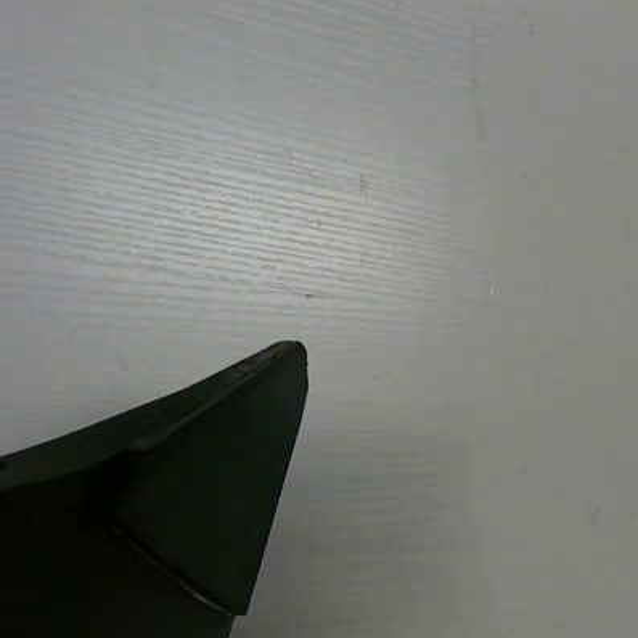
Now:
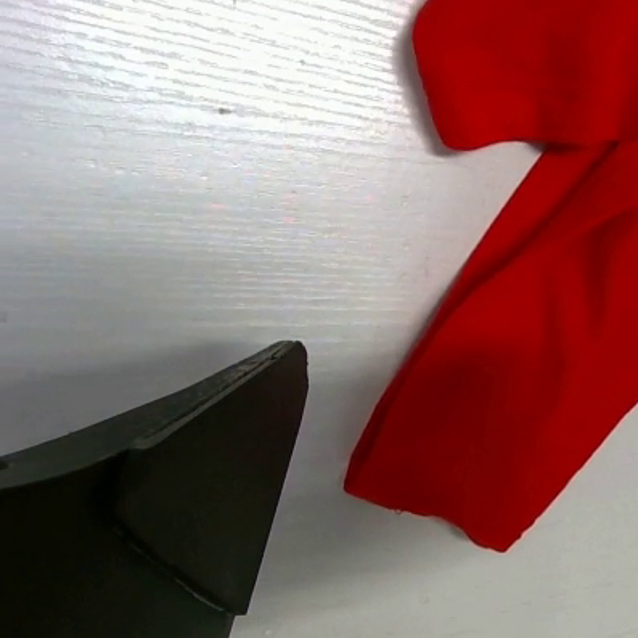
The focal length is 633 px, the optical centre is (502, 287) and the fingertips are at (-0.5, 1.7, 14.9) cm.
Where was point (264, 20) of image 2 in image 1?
[336, 234]
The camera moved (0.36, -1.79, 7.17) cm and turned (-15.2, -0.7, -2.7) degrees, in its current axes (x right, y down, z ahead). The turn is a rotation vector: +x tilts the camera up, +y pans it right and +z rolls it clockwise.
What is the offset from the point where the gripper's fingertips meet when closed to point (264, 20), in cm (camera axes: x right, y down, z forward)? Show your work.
Same point in image 1: (336, 234)
Lens distortion: small
Corrected for the turn = (336, 234) rotated by (15.2, 0.7, 2.7) degrees = (341, 49)
Shift in x = 341 - 264 = 77 px
Pixels from centre = 341 - 502 = -161 px
Depth = (focal length × move right - pixels from centre × move ahead) / shift = (633 × 0.36 - (-161) × 7.17) / 77 = (227.88 - (-1154.37)) / 77 = 1382.25 / 77 = 18.0 cm
Right of the camera = (x - centre x) × depth / focal length = (264 - 502) × 18.0 / 633 = -6.8 cm
Down from the camera = (y - centre y) × depth / focal length = (20 - 287) × 18.0 / 633 = -7.6 cm
From the fingertips = (right, down, depth) - fingertips = (-6.8, -7.6, 18.0) - (-0.5, 1.7, 14.9) = (-6.3, -9.3, 3.1) cm
Between the fingers? no
